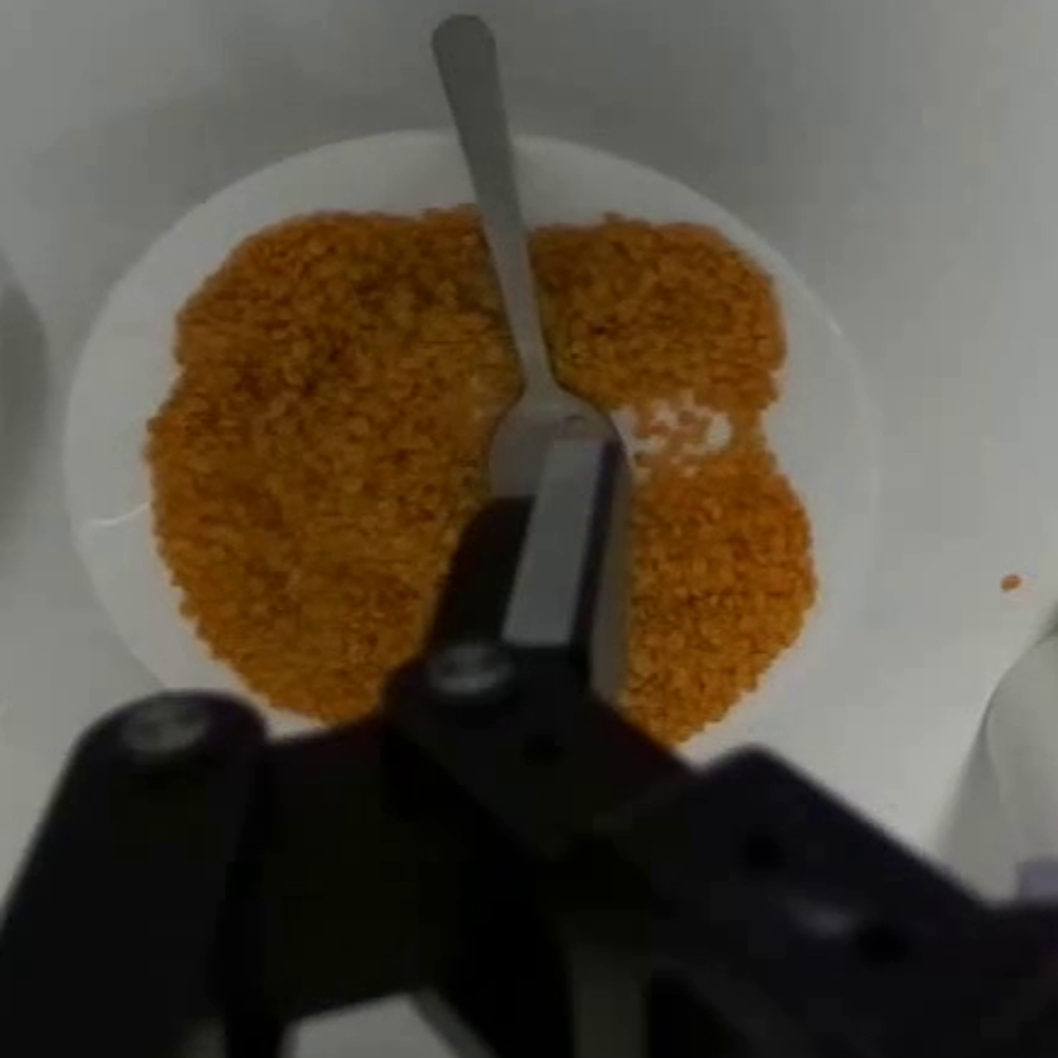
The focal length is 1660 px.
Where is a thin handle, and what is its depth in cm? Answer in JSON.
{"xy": [461, 37], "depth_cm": 35.4}
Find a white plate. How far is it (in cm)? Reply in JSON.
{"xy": [395, 170], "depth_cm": 36.5}
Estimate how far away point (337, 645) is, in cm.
41.1
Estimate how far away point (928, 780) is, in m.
0.461
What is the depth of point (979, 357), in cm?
39.9
